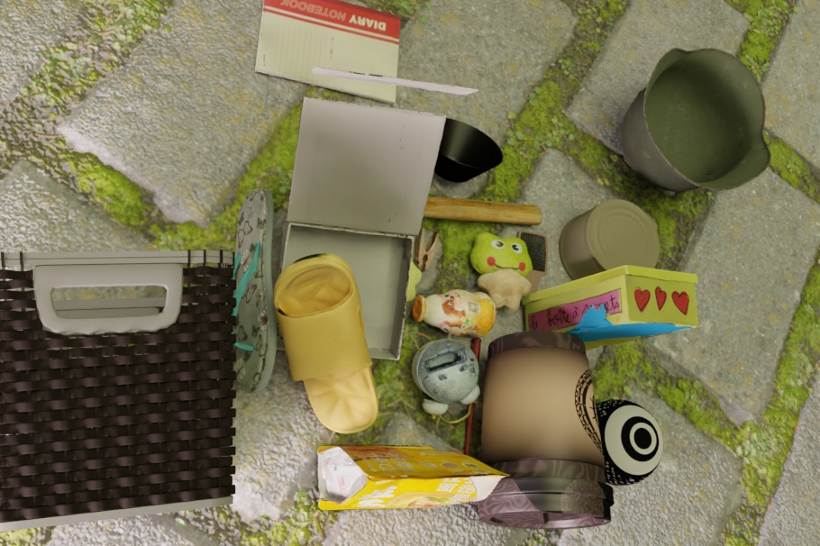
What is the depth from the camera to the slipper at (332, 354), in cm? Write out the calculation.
Edges: (310, 255), (349, 434)
Physical size across the line of sight ≈ 21.3 cm
Apparent size = sqrt((349 - 310)^2 + (434 - 255)^2) = 183 px
Focal length ≈ 830 px
Distance from the camera = focal length * physical size / apparent size = 830 * 21.3 / 183 = 96.6 cm
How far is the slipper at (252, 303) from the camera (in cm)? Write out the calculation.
Edges: (256, 189), (254, 391)
Physical size across the line of sight ≈ 24.8 cm
Apparent size = sqrt((256 - 254)^2 + (391 - 189)^2) = 202 px
Distance from the camera = focal length * physical size / apparent size = 830 * 24.8 / 202 = 101.9 cm
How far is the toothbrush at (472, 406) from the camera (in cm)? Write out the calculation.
Edges: (476, 337), (467, 455)
Physical size across the line of sight ≈ 16.0 cm
Apparent size = sqrt((476 - 467)^2 + (455 - 337)^2) = 118 px
Distance from the camera = focal length * physical size / apparent size = 830 * 16.0 / 118 = 112.5 cm
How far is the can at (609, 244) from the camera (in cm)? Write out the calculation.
Edges: (558, 246), (658, 231)
Physical size across the line of sight ≈ 15.0 cm
Apparent size = sqrt((658 - 558)^2 + (246 - 231)^2) = 101 px
Distance from the camera = focal length * physical size / apparent size = 830 * 15.0 / 101 = 123.3 cm
